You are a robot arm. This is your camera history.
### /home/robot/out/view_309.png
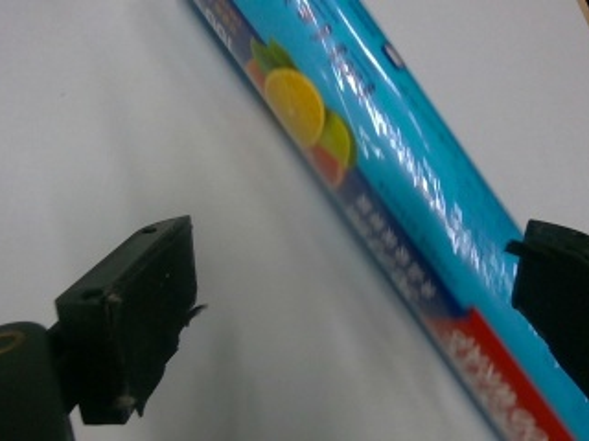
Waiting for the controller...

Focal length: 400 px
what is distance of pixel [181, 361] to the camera 6.1 in.
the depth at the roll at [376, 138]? Roughly 6.0 in.
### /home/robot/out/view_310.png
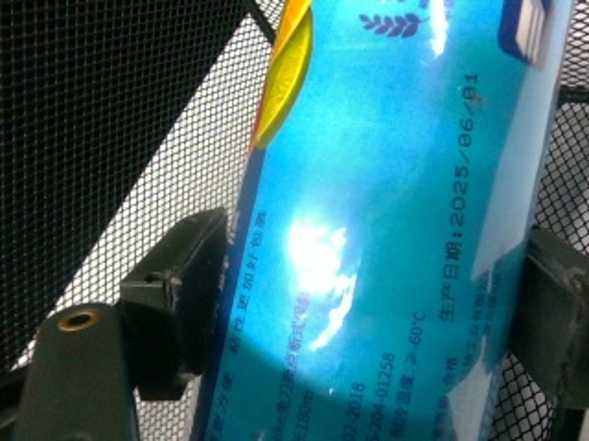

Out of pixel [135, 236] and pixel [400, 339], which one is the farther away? Pixel [135, 236] is the more distant one.
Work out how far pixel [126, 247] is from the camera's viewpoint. It's 10.5 in away.
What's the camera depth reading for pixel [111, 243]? Around 10.8 in.
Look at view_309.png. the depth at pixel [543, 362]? The depth is 5.9 in.
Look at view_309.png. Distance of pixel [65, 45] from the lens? Somewhere near 6.6 in.
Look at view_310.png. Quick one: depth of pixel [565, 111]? Maybe 6.5 in.
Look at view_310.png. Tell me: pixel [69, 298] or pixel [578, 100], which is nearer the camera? It looks like pixel [578, 100] is nearer.
